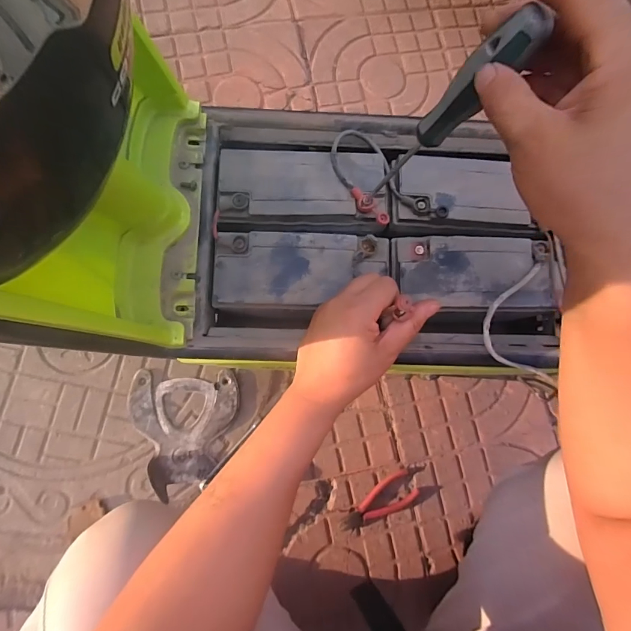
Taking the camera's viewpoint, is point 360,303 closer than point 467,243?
Yes

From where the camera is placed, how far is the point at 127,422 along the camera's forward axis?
623 millimetres

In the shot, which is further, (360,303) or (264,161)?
(264,161)

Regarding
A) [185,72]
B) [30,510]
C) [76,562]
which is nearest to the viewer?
[76,562]

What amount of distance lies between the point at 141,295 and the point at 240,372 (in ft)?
1.158

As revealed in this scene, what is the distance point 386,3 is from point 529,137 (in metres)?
0.830

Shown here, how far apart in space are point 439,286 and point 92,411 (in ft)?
1.965

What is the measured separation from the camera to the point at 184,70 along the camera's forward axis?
714mm

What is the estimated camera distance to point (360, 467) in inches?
25.14

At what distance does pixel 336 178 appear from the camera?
37.4cm

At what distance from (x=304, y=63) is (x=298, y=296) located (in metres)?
0.617

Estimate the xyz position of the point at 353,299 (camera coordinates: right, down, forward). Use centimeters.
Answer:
(3.0, -1.3, 29.3)

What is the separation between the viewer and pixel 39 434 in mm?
610

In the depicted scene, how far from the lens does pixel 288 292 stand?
1.161 feet

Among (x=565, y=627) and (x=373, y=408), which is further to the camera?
(x=373, y=408)

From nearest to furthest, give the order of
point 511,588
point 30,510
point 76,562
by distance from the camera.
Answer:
point 76,562
point 511,588
point 30,510

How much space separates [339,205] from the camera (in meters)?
0.373

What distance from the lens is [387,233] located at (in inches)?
15.71

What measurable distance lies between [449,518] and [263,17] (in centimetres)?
102.0

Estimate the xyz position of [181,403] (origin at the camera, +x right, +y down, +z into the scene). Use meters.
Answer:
(-0.235, 0.154, 0.641)

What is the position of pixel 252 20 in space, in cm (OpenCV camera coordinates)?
(-12.7, -59.6, 73.8)

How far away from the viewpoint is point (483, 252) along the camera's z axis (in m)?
0.368

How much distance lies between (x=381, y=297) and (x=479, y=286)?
5.25 inches
